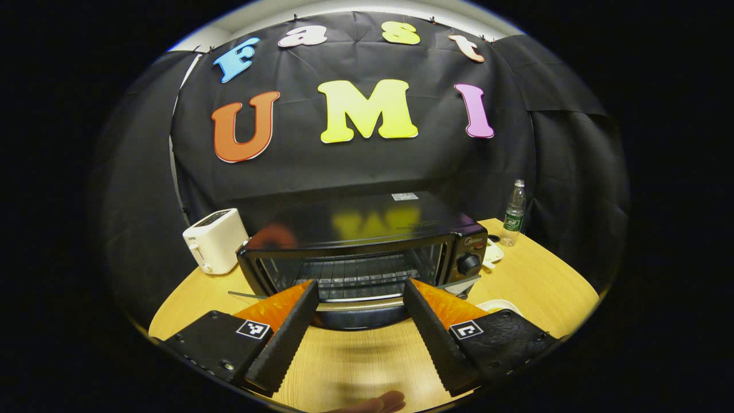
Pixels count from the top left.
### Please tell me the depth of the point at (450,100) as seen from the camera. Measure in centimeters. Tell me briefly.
50.6 cm, roughly.

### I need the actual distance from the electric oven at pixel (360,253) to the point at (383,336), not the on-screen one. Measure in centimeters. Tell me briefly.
Close to 17.7 cm.

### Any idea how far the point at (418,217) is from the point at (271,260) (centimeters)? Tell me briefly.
About 21.2 cm.

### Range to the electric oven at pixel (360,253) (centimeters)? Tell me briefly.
18.2 cm from the camera.

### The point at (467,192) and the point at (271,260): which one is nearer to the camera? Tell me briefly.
The point at (271,260), it seems.

